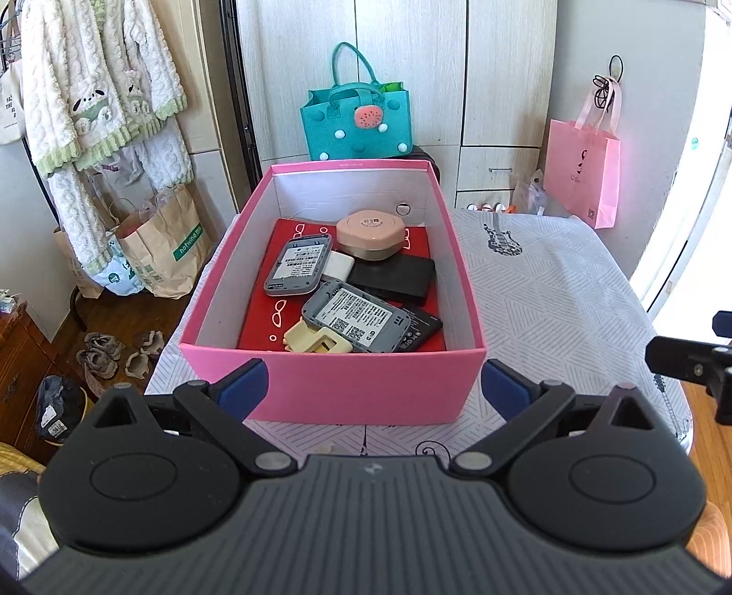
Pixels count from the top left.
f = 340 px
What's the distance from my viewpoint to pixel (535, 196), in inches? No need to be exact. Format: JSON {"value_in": 45}
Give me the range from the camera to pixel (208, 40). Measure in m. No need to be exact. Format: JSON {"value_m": 0.86}
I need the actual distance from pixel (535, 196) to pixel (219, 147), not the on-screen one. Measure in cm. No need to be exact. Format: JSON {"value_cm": 120}
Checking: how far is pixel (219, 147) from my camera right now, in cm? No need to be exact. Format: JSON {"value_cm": 112}
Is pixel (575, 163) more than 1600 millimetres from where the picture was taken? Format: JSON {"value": false}
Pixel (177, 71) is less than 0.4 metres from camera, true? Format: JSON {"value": false}
